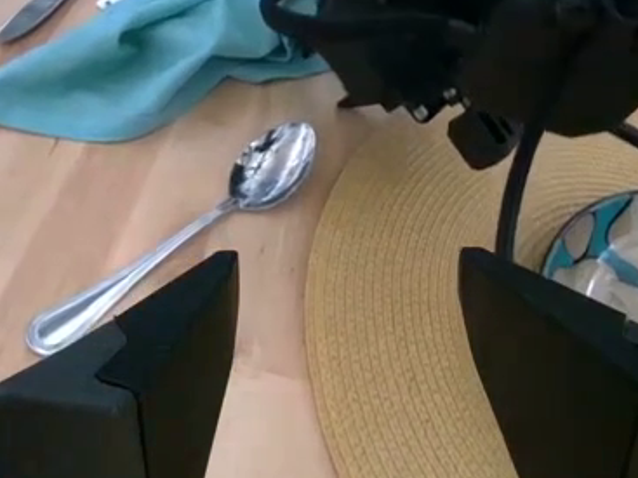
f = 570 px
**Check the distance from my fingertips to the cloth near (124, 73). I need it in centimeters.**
28.0

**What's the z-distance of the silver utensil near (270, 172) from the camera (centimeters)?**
31.1

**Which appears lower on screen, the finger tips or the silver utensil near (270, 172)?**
the finger tips

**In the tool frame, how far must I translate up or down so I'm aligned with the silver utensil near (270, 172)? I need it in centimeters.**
down by 4.6

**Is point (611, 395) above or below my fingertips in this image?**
below

